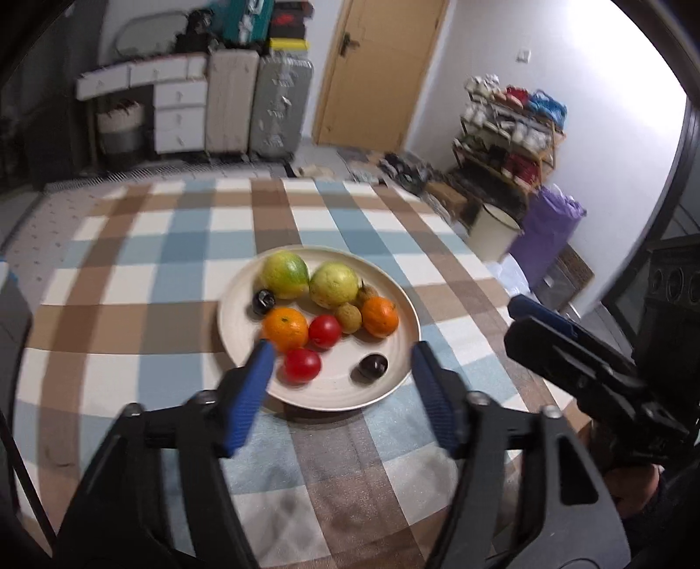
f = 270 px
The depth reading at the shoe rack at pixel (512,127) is 118 cm.
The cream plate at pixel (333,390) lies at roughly 23 cm from the camera.
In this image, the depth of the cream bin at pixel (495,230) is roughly 120 cm.
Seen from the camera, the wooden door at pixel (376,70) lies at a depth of 197 cm.
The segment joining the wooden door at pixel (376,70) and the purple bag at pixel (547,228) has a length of 202 cm.
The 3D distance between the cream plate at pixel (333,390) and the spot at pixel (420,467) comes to 11 cm.
